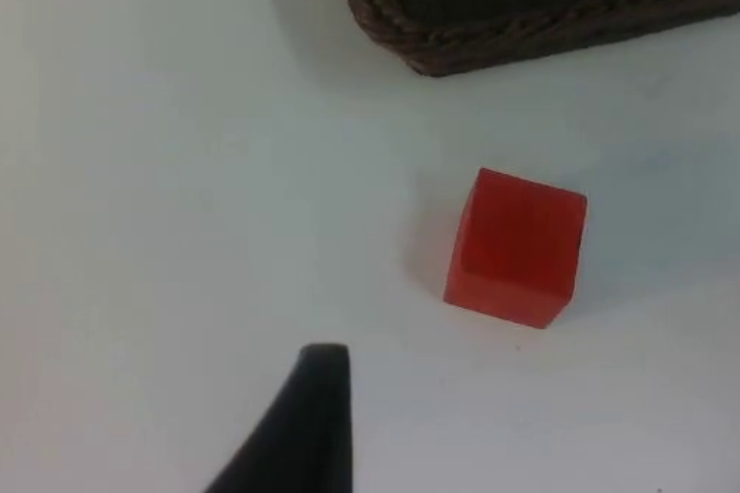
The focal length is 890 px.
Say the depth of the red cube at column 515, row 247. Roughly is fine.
~38 cm
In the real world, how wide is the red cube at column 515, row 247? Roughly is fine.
~5 cm
